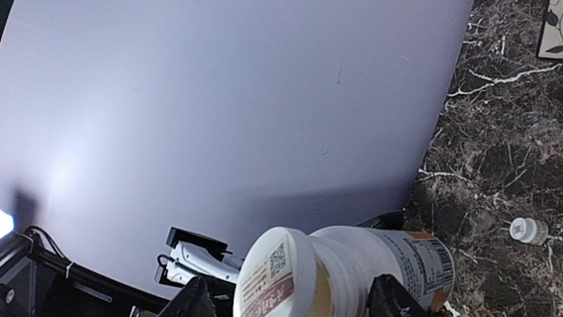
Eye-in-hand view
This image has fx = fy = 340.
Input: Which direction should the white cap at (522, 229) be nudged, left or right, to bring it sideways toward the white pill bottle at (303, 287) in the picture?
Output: left
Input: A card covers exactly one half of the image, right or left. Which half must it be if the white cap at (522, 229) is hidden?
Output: right
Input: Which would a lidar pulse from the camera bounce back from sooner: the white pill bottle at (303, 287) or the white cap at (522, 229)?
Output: the white pill bottle
